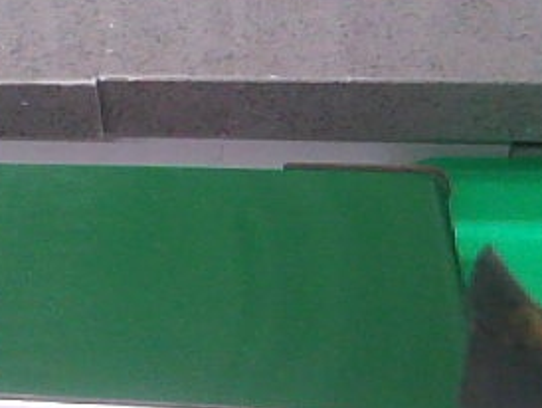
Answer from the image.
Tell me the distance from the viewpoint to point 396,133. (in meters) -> 0.543
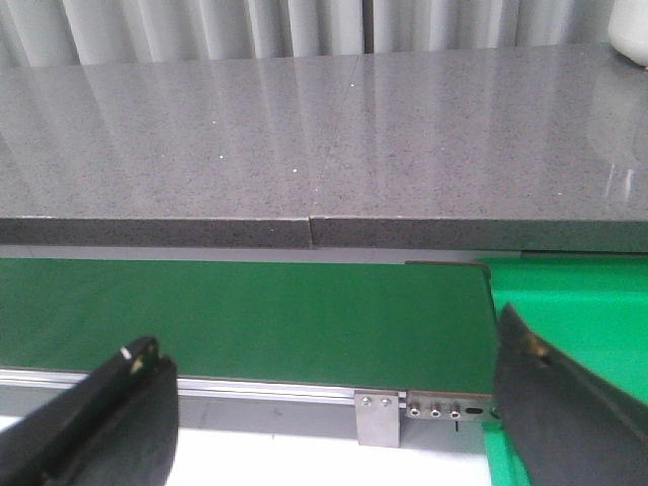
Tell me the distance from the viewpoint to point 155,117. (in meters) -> 0.824
